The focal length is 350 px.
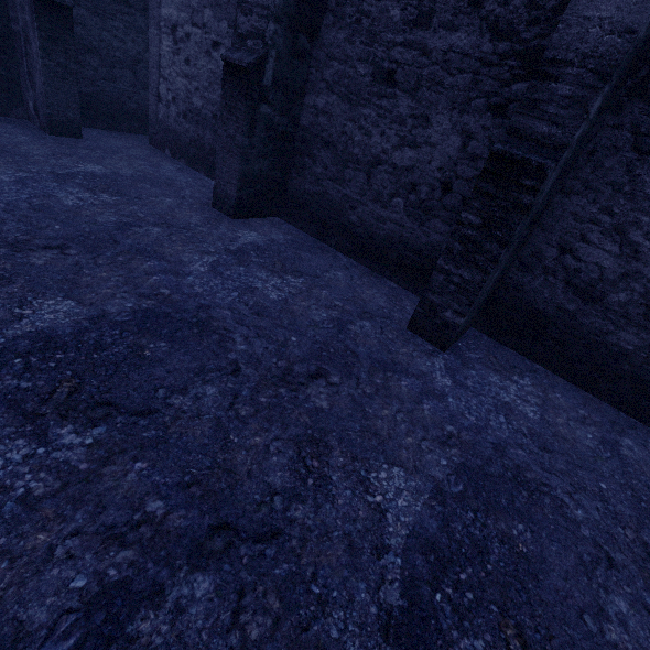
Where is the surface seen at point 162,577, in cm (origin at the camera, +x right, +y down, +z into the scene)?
(-84, 131, 179)

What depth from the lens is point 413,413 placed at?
11.1ft

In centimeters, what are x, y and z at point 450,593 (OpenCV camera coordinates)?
(77, 165, 210)

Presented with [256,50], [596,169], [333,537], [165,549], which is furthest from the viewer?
[256,50]

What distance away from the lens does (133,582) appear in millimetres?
1741

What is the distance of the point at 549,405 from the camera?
4174 millimetres

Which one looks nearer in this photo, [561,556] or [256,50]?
[561,556]

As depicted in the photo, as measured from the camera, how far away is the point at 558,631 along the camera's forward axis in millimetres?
2080

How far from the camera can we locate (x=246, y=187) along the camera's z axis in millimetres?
6244

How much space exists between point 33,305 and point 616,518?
5454mm

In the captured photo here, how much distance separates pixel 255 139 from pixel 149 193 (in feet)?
6.95

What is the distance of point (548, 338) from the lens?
483 cm

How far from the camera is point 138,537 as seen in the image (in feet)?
6.27

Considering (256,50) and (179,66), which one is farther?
(179,66)

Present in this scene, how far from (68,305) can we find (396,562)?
348cm

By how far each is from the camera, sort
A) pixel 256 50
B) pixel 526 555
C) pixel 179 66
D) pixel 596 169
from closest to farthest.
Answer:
pixel 526 555, pixel 596 169, pixel 256 50, pixel 179 66

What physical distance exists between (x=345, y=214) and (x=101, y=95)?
717cm

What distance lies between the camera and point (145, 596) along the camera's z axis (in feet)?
5.60

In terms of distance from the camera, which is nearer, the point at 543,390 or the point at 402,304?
the point at 543,390

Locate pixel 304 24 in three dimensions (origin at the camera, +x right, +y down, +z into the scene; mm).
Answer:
(-304, -4529, 5487)

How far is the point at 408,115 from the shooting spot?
5.18 metres

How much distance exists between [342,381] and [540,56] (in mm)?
4360

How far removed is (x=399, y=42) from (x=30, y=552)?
650cm
